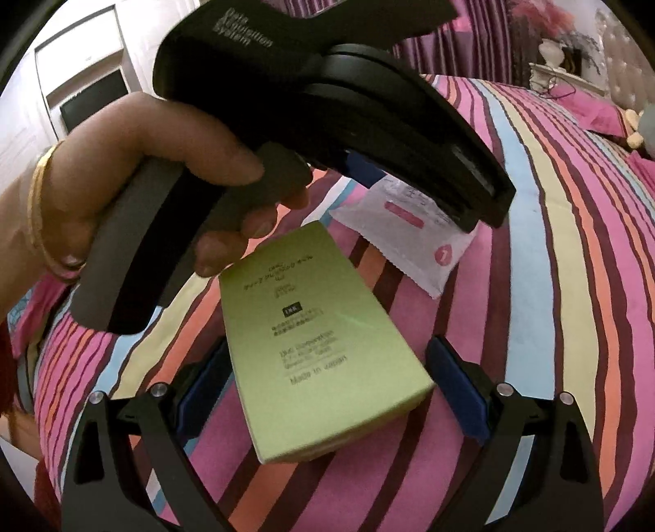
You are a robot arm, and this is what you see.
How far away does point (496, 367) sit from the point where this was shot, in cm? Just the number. 10.5
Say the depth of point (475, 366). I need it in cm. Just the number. 8.4
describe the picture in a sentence A hand wearing a gold bangle holds a black and grey gripper device over a bed with a colourful striped cover, with a pale green box between the open jaws and a white packet behind it.
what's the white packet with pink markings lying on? It's lying on the striped bedspread.
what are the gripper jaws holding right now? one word Nothing
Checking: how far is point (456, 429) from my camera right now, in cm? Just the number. 9.2
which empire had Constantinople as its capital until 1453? The Byzantine Empire
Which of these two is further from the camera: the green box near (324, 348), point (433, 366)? point (433, 366)
